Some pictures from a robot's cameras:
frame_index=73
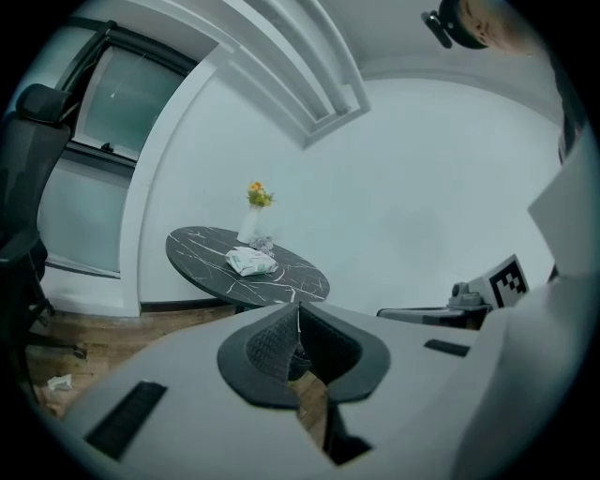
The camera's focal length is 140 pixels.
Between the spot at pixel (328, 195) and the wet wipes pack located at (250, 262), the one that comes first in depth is the wet wipes pack located at (250, 262).
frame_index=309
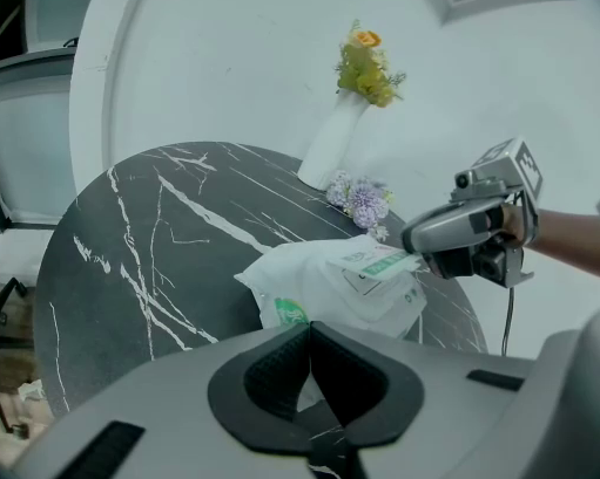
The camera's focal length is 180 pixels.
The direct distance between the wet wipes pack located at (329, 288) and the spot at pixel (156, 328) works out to 5.0 inches.
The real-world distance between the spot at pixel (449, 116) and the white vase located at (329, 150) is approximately 20.4 inches.
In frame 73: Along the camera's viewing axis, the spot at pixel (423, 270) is 22.7 inches out.
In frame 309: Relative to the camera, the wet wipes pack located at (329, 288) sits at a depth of 4.9 inches.
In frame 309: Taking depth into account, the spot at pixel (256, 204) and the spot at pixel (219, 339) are 7.9 inches apart.
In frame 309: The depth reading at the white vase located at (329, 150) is 14.9 inches.
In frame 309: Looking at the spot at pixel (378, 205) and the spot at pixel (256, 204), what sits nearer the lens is the spot at pixel (256, 204).
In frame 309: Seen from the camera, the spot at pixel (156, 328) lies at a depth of 3.8 inches.
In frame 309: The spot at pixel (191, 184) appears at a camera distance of 9.3 inches.
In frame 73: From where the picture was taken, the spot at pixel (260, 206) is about 31.5 inches away.
